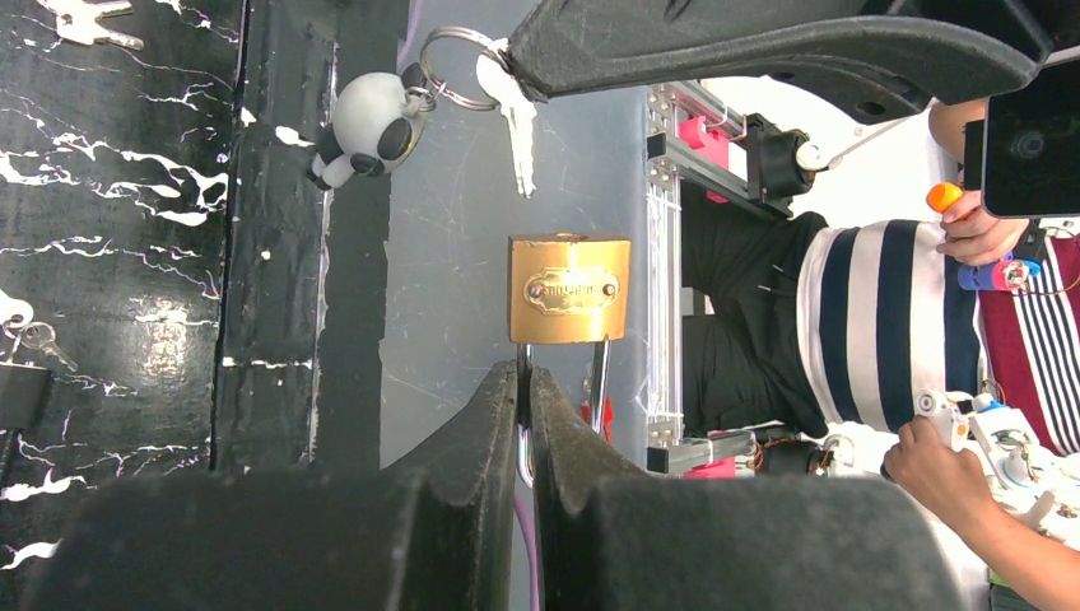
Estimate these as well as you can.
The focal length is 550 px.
For moving the brass padlock at 568,266 to the key at 501,88, state the direction in the image: up or down.
up
Is the brass padlock at 568,266 too wide to fit between gripper fingers that open to 5 centimeters? Answer yes or no.
no
